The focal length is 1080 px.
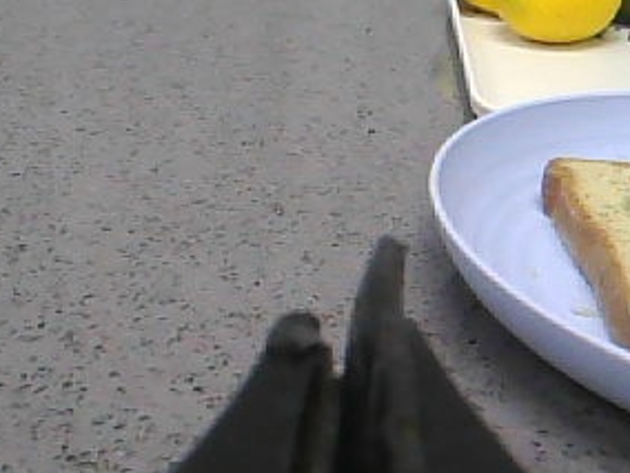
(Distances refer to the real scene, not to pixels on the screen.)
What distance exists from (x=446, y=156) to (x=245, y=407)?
25.9 centimetres

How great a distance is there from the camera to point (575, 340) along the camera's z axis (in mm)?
258

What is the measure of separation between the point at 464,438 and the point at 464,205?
26.4cm

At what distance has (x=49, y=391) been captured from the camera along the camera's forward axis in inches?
11.02

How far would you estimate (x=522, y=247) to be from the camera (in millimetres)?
355

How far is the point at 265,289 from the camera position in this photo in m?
0.33

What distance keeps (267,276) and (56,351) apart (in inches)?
2.82

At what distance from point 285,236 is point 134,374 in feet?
0.30

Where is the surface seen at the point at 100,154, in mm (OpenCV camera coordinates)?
(-82, -32, 420)

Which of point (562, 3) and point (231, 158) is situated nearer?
point (231, 158)

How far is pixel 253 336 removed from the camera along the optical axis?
0.31 meters

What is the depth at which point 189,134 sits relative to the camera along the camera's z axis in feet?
1.46

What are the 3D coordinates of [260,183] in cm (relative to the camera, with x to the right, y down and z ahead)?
(-2.0, -2.0, 40.5)

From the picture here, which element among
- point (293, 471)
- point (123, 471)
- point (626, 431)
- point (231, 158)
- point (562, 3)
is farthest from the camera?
point (562, 3)

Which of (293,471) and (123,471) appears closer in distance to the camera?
(293,471)

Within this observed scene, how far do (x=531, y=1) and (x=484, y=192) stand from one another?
0.23 m

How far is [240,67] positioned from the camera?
0.53m

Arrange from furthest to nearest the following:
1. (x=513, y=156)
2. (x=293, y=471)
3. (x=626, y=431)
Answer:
(x=513, y=156) > (x=626, y=431) > (x=293, y=471)

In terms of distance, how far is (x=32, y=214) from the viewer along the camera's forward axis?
0.37 meters

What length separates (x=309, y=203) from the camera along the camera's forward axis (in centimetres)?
39.1

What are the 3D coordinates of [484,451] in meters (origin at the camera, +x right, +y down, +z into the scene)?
(0.014, 0.018, 0.092)

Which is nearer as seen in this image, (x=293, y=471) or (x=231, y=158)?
(x=293, y=471)
